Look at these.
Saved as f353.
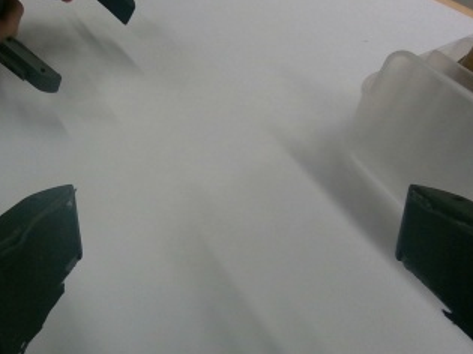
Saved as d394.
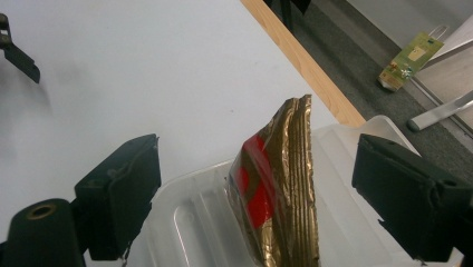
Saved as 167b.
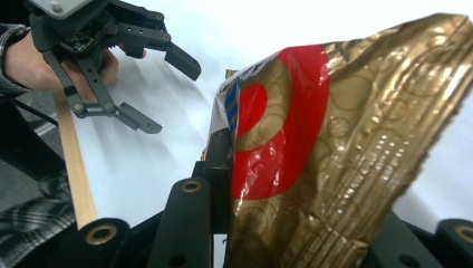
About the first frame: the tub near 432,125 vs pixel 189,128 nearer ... The tub near 432,125.
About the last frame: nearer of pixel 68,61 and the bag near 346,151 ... The bag near 346,151.
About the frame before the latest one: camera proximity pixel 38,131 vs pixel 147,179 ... Pixel 147,179.
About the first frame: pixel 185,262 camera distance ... 19.3 centimeters.
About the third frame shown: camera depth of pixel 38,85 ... 24.9 centimeters.
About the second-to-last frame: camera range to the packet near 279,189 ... 9.1 centimeters.
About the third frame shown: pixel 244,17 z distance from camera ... 32.8 centimeters.
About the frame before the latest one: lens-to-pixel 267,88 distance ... 35.3 centimeters.
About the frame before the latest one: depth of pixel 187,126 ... 30.5 centimeters.
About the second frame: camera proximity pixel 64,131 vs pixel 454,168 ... Pixel 64,131.
